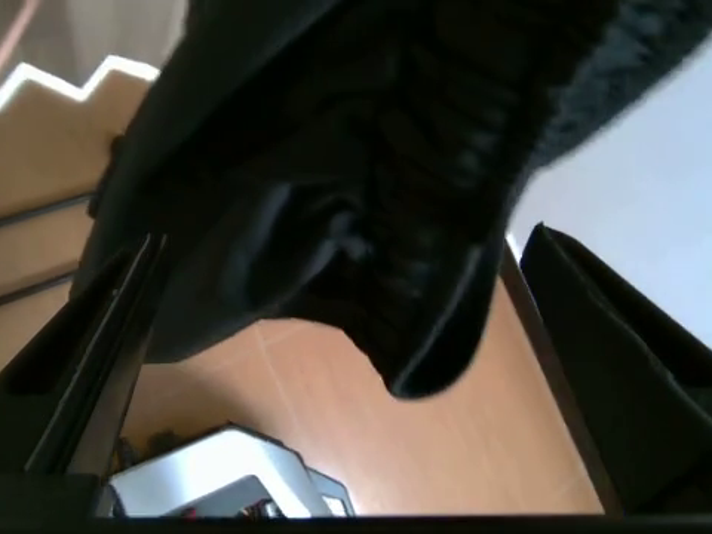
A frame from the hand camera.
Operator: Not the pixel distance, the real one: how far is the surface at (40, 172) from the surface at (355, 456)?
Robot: 1.05 m
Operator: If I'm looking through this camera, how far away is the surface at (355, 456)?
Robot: 1.27 m
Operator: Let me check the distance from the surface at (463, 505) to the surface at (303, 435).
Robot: 0.51 m
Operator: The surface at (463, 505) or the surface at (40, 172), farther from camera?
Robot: the surface at (463, 505)
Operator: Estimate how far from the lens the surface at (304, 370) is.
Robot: 1.27 m
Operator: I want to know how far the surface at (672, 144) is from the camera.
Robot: 1.15 m
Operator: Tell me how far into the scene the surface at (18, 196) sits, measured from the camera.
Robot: 1.05 m
